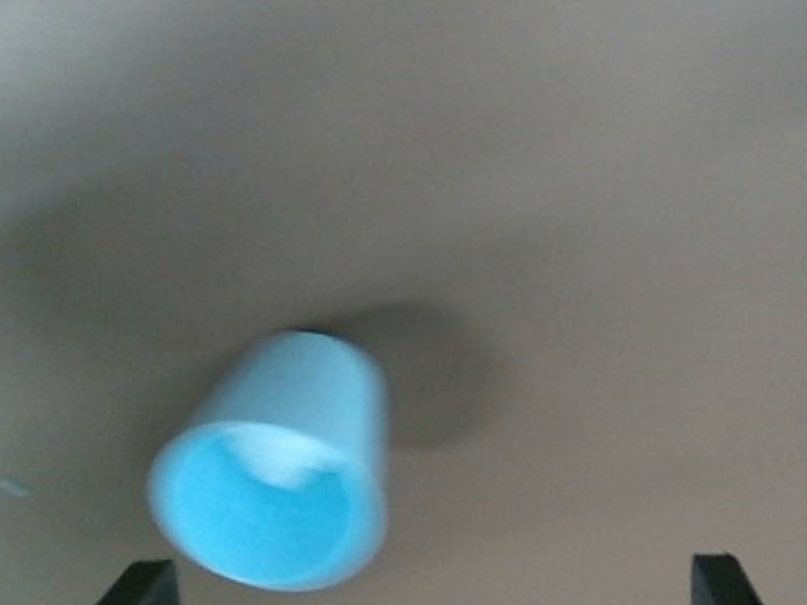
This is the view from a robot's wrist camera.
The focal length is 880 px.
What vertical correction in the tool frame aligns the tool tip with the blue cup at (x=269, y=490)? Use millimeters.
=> 53 mm down
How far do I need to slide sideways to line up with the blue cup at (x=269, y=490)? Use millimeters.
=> 76 mm left
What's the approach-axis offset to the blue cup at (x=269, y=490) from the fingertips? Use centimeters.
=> about 16.9 cm
